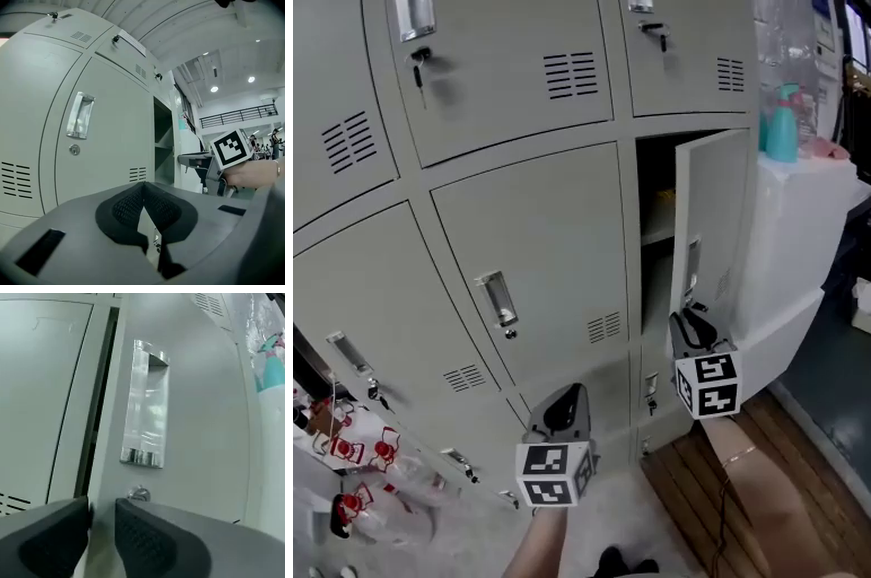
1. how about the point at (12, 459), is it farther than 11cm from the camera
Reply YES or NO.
YES
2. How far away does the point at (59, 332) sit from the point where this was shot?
I'd say 21.4cm.
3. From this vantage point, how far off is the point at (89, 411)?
About 21.1cm.
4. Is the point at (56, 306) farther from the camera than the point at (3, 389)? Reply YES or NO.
YES
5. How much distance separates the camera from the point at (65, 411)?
Looks like 20.2cm.
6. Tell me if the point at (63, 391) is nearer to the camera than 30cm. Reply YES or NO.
YES
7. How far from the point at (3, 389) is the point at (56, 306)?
It comes to 18.3cm.
